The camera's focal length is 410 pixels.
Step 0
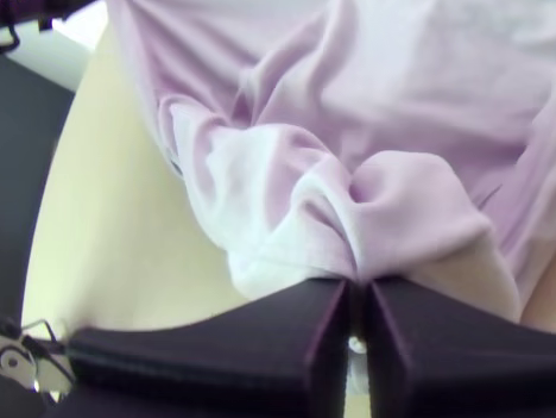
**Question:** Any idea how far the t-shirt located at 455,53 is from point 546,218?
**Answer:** 11.8cm

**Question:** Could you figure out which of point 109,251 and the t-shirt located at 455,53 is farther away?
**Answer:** point 109,251

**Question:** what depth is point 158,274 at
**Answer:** 40.4cm

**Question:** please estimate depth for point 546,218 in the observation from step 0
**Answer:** 17.5cm

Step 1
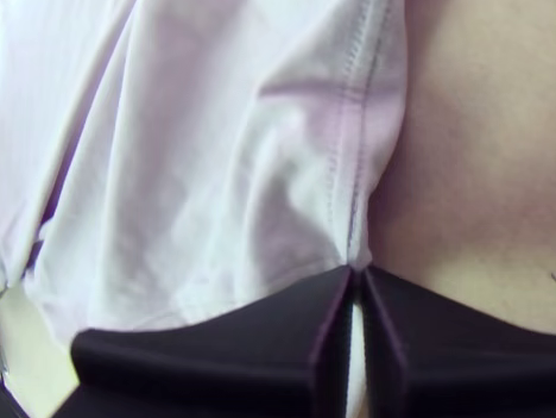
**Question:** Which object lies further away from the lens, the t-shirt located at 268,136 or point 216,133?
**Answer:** point 216,133

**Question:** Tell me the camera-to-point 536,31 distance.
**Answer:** 9.0cm

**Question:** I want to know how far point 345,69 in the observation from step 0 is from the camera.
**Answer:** 27.5cm

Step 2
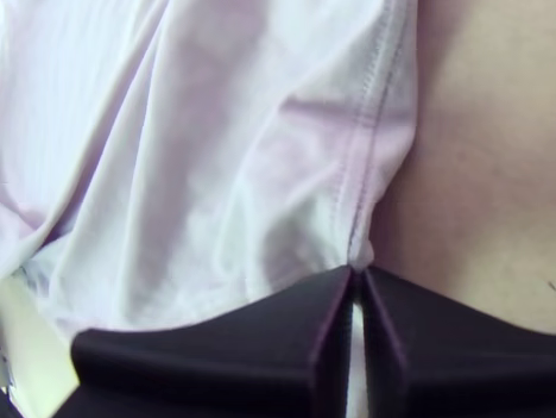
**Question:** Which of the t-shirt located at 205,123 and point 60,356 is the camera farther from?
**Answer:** point 60,356

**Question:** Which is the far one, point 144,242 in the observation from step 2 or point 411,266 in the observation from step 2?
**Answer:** point 144,242 in the observation from step 2

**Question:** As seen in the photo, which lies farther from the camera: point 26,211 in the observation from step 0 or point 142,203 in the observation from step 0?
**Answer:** point 26,211 in the observation from step 0

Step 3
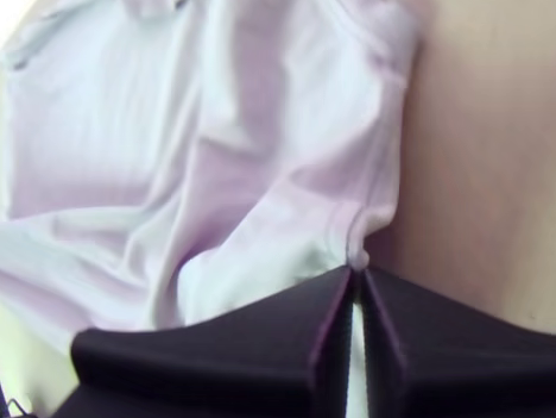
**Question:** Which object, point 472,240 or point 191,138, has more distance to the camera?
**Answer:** point 191,138

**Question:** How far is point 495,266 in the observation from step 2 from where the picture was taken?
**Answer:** 11.5cm

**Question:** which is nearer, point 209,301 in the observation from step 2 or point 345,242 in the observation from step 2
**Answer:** point 345,242 in the observation from step 2

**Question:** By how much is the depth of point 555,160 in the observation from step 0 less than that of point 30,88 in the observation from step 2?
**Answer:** 15.1cm

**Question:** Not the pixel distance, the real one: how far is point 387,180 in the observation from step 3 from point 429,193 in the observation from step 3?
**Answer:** 2.0cm

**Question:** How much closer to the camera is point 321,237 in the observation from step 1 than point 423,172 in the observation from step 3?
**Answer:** 4.4cm

